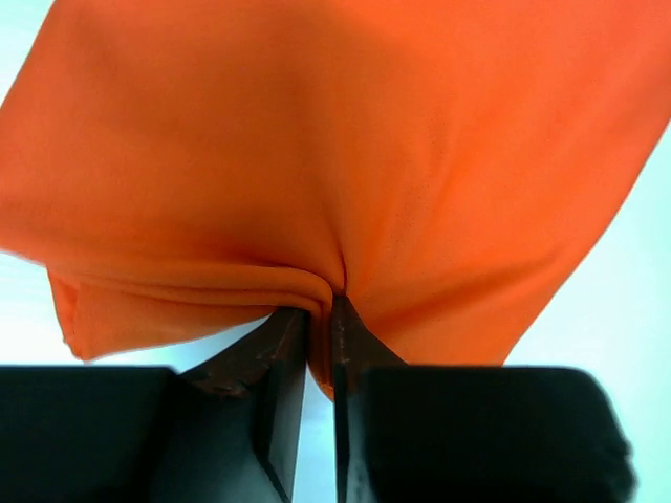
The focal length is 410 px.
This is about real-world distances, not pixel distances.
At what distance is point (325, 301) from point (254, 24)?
8.7 centimetres

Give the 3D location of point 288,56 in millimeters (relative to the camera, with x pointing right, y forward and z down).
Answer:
(-14, 125, -61)

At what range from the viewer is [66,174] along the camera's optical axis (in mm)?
113

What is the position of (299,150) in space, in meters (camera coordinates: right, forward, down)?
(-0.012, 0.132, -0.034)

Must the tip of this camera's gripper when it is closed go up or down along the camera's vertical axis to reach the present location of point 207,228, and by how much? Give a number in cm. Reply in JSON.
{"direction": "up", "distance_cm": 2.5}

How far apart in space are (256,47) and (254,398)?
4.09 inches

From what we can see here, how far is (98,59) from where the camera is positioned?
0.11 metres

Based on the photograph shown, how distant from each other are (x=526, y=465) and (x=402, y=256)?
0.12 metres

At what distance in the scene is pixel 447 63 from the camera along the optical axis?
143mm

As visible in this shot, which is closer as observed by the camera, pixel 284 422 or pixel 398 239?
pixel 284 422

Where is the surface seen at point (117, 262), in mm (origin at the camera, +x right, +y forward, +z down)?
(-62, 117, 2)

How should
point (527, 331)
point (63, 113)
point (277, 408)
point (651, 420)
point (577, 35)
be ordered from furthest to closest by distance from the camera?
point (651, 420)
point (527, 331)
point (577, 35)
point (63, 113)
point (277, 408)

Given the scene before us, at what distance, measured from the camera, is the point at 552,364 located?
0.21 metres

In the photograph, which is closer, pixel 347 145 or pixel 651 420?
pixel 347 145

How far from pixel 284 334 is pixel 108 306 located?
0.06m

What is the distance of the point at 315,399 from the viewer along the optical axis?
0.17 metres

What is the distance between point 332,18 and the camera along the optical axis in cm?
12.7

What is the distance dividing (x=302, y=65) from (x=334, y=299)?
7.3 centimetres

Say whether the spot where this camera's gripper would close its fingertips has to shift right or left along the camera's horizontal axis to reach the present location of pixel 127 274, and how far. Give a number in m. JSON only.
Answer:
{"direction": "left", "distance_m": 0.054}

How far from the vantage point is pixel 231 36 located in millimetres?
120

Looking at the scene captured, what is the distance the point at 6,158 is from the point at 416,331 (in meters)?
0.14

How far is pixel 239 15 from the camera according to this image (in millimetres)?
119

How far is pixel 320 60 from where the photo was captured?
0.13m

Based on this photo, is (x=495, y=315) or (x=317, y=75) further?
(x=495, y=315)

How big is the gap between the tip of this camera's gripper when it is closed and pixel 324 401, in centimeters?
4.7

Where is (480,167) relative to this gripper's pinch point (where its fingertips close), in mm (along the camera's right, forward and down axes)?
(62, 9, -51)

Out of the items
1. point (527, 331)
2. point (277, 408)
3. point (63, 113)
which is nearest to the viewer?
point (277, 408)
